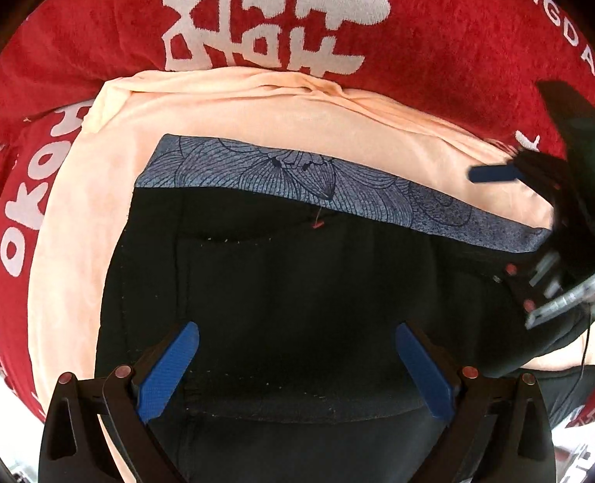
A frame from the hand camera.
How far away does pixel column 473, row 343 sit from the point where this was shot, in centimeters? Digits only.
14.9
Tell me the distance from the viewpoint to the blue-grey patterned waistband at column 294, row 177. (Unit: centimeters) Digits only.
16.0
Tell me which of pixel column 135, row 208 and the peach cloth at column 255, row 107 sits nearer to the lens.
pixel column 135, row 208
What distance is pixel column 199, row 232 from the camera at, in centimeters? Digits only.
14.4
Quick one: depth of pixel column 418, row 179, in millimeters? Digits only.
197
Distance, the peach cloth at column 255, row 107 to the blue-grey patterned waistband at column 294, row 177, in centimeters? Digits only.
9.4
